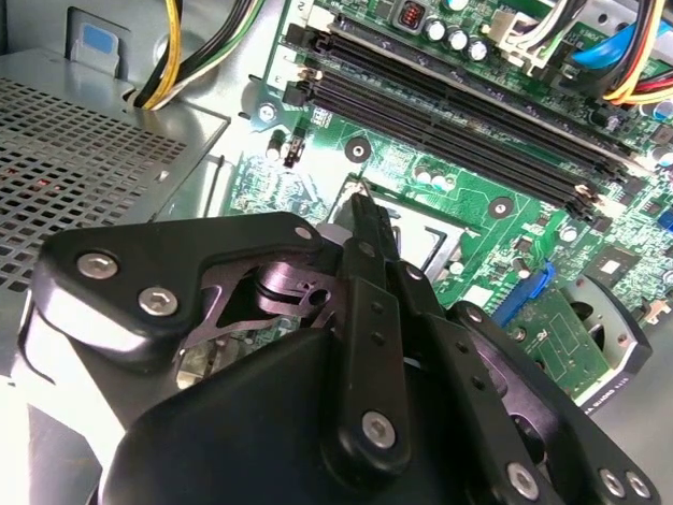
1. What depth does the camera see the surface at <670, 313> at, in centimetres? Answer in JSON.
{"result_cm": 23.5}
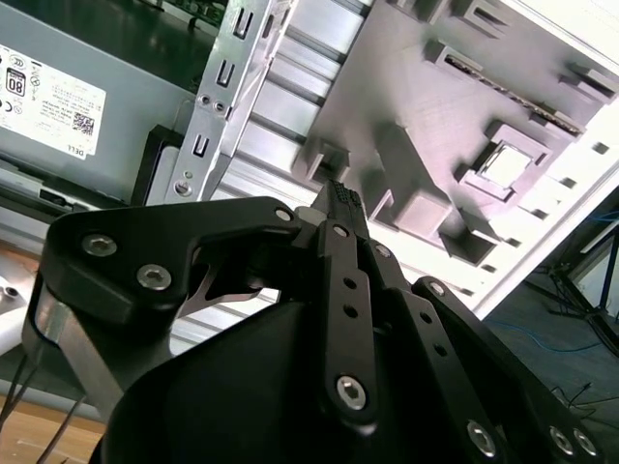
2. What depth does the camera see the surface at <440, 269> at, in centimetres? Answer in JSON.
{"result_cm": 44.0}
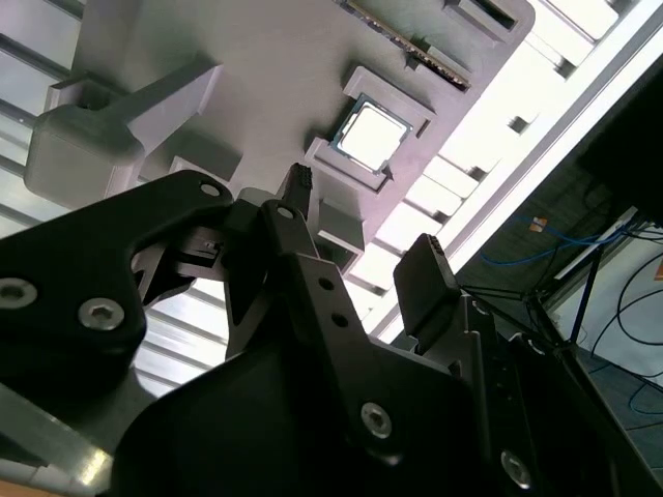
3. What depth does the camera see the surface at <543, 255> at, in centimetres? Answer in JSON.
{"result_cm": 134.4}
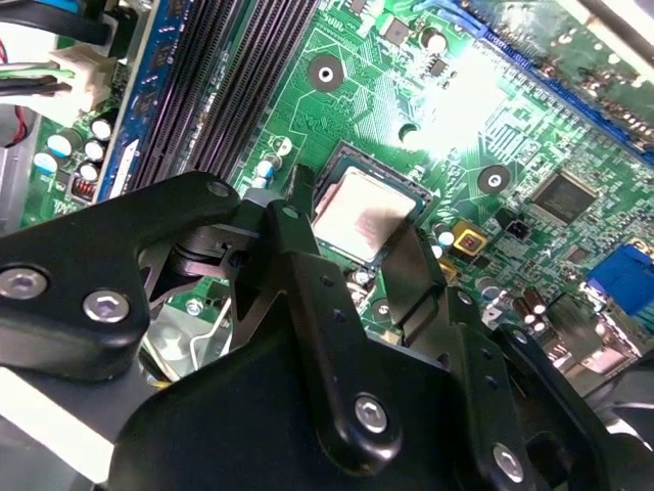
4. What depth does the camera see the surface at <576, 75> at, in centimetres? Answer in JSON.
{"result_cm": 9.6}
